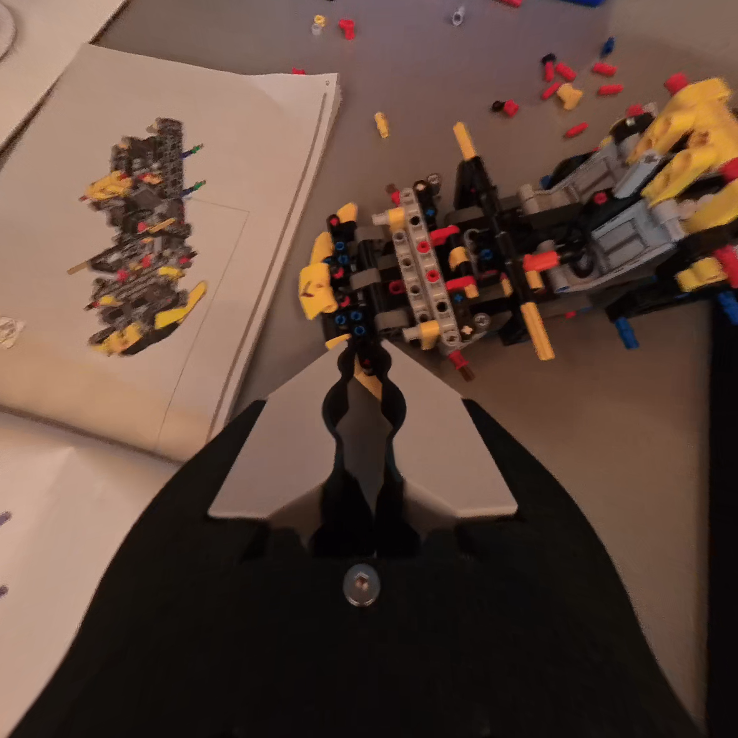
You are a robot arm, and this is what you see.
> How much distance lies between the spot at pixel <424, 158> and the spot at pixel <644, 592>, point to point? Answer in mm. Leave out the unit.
267
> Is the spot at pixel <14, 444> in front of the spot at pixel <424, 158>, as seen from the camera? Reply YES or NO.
YES.
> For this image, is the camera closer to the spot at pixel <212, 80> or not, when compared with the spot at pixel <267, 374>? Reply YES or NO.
NO.
